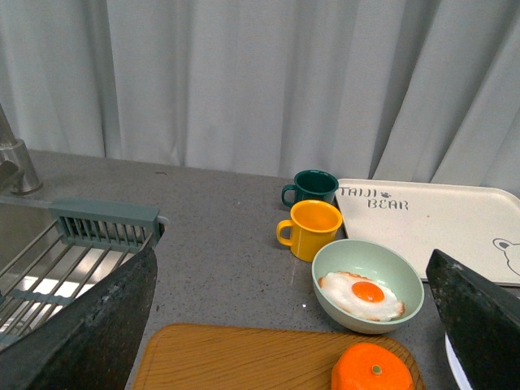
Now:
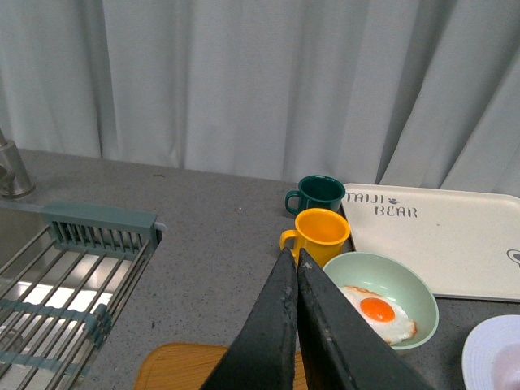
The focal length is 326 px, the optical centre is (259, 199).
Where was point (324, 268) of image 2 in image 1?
[318, 254]
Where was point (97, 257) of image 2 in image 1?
[102, 250]
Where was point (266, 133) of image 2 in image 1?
[263, 131]
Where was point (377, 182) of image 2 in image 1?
[370, 177]
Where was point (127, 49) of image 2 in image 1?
[130, 52]
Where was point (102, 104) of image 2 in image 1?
[106, 105]
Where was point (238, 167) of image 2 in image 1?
[236, 165]
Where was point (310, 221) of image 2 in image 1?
[305, 211]
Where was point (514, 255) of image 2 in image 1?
[500, 243]
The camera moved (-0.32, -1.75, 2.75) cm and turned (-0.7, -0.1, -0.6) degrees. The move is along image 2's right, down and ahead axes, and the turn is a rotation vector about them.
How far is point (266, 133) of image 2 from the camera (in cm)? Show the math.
In image 1: (263, 131)
Lens distortion: small
Corrected for the turn = (263, 131) rotated by (0.7, 0.1, 0.6) degrees = (264, 127)
Parallax in y = 127 - 133 = -6 px, too small to triangulate
Estimated depth ≈ 61.5 cm
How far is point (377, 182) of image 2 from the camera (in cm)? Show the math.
In image 1: (370, 177)
Lens distortion: small
Corrected for the turn = (370, 177) rotated by (0.7, 0.1, 0.6) degrees = (371, 174)
Parallax in y = 174 - 182 = -8 px, too small to triangulate
Estimated depth ≈ 65.6 cm
